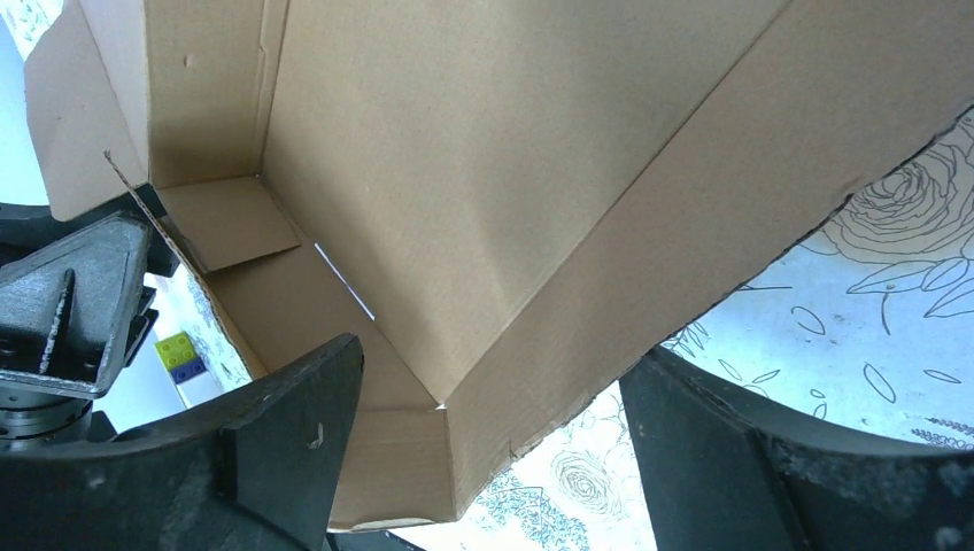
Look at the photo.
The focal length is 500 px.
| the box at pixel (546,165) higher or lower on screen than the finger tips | higher |
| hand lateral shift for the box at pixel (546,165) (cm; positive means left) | -2.0 |
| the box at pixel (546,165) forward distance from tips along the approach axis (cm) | 6.1 |
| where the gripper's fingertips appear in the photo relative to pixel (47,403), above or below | above |
